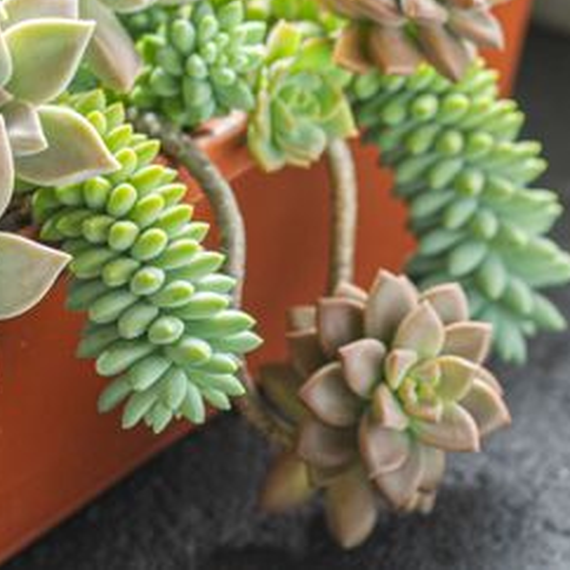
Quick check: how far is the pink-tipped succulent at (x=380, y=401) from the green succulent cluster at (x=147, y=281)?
7.9 centimetres or so.
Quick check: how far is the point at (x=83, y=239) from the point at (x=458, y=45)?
11.7 centimetres or so.
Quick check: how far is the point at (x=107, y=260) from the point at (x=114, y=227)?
1.1 centimetres or so.
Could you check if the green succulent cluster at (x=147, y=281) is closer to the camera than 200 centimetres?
yes
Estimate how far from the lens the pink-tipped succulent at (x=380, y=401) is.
That's 77.7 centimetres.
